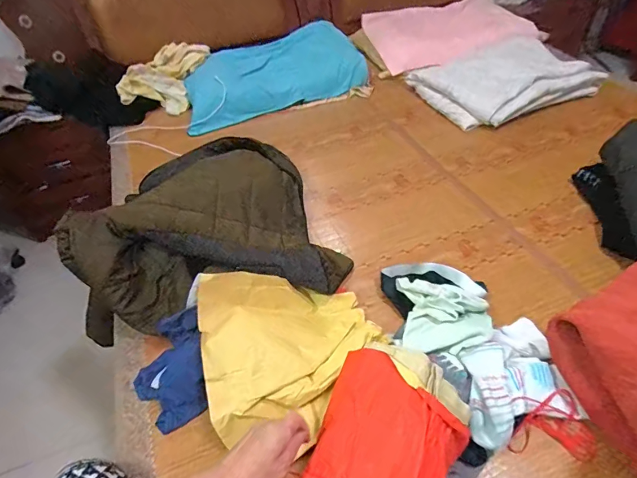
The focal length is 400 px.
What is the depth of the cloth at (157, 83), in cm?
143.1
